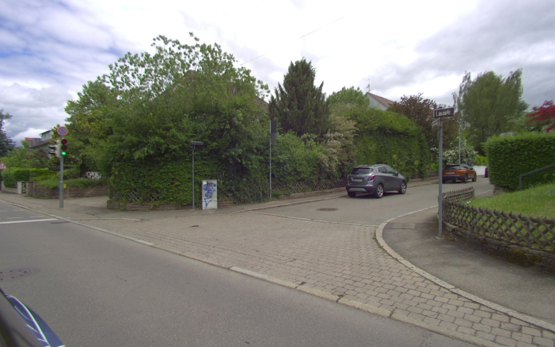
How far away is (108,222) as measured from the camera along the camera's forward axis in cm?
1023

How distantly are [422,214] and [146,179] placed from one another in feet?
33.4

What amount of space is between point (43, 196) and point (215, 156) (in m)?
16.8

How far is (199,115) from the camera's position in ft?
42.4

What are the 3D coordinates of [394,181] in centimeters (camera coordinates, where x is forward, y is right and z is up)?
(1614, 617, -43)

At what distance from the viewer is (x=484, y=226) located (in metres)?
5.45

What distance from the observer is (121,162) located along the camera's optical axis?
41.4 ft

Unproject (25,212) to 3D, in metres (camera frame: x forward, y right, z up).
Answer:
(14.91, -12.39, -1.84)

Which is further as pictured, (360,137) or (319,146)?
(360,137)

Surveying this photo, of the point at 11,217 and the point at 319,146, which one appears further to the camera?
the point at 319,146

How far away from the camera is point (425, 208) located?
454 inches

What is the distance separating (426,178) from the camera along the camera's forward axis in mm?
26976

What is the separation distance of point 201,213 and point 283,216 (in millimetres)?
3318

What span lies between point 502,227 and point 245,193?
962cm

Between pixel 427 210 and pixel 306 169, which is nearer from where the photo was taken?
pixel 427 210

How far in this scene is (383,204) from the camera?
12816 mm

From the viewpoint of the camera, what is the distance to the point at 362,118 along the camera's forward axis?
20.7m

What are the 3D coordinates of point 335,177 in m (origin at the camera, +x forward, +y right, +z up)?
(18.36, 3.52, -0.22)

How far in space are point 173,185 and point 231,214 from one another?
9.19ft

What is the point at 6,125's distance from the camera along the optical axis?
1951 inches

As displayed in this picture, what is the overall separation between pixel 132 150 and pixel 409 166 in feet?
67.3

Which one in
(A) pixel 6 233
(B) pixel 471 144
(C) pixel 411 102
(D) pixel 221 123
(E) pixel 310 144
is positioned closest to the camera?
(A) pixel 6 233

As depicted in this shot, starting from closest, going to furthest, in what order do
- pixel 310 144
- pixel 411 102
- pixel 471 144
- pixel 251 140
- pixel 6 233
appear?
pixel 6 233
pixel 251 140
pixel 310 144
pixel 411 102
pixel 471 144
